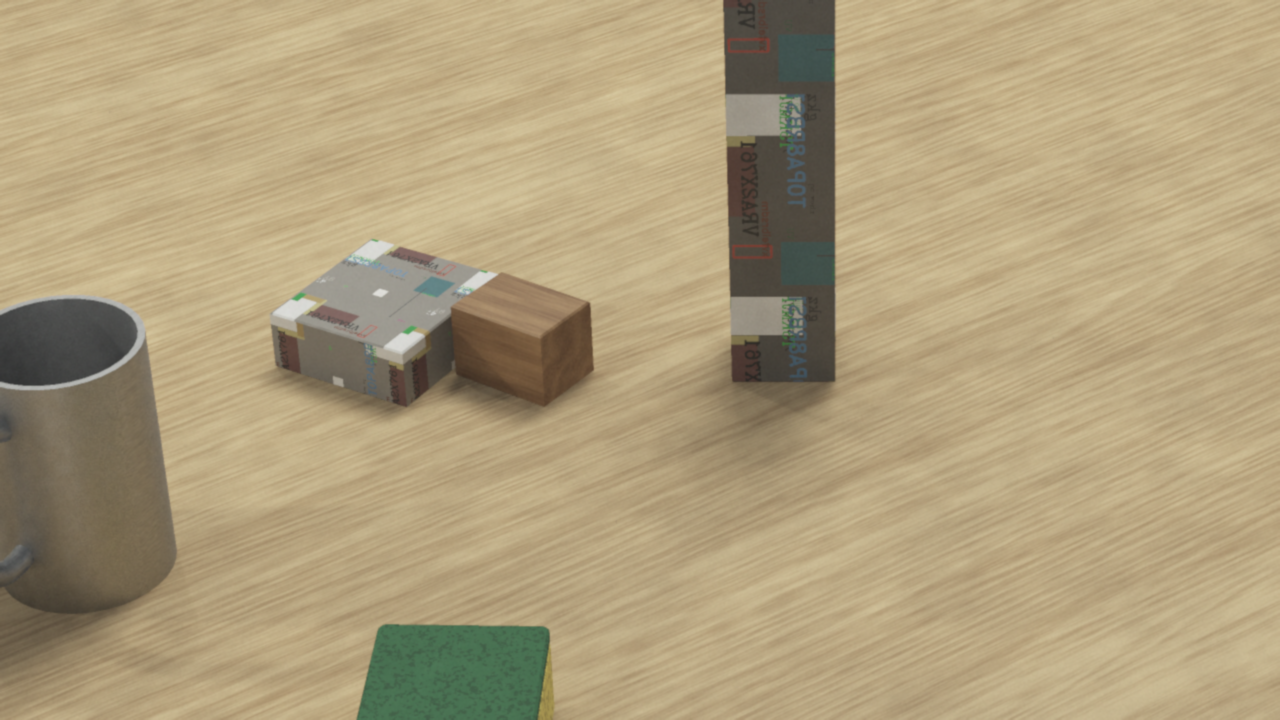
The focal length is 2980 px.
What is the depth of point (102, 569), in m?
1.215
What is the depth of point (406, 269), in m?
1.397
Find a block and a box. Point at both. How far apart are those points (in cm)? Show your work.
Block: at (522, 338), depth: about 133.2 cm
Box: at (376, 322), depth: about 135.7 cm
Offset across the image: about 6.8 cm
Depth offset = 135.7 - 133.2 = 2.5 cm
Total distance = sqrt(offset across the image^2 + depth offset^2) = sqrt(6.8^2 + 2.5^2) = 7.2 cm
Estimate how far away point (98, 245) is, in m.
1.489
